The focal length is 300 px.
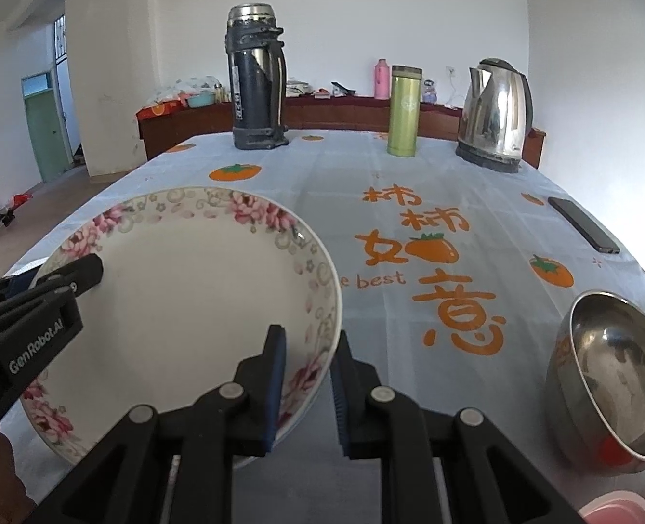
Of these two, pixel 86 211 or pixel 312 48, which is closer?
pixel 86 211

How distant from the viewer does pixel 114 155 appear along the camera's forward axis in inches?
108.69

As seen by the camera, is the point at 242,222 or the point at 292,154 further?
the point at 292,154

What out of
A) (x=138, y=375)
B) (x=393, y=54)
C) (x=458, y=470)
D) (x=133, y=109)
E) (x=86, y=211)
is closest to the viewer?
(x=458, y=470)

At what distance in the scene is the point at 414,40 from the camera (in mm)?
1872

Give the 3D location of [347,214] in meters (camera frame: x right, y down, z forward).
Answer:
(0.029, -0.054, 0.332)

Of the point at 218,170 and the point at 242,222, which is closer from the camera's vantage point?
the point at 242,222

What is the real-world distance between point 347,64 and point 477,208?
236.1cm

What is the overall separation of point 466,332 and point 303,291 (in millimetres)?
127

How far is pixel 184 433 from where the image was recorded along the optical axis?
6.1cm

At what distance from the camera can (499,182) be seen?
46.4 cm

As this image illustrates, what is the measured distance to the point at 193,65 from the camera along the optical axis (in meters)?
2.188

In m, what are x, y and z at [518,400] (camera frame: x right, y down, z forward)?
(0.125, 0.087, 0.141)

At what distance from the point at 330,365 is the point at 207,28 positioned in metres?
3.074

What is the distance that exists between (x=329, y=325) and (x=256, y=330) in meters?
0.046

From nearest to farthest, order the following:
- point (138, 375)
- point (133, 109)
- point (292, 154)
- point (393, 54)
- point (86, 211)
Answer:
point (138, 375) < point (86, 211) < point (292, 154) < point (393, 54) < point (133, 109)

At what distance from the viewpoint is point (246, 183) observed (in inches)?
16.31

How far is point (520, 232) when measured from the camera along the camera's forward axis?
0.312 m

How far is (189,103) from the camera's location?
215.0 cm

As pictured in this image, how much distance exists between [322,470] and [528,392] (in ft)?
0.453

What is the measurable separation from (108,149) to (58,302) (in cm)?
390.4

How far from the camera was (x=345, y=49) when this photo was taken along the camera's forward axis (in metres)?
2.017

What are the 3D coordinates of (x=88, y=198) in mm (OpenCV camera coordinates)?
(-2701, -752, 2574)
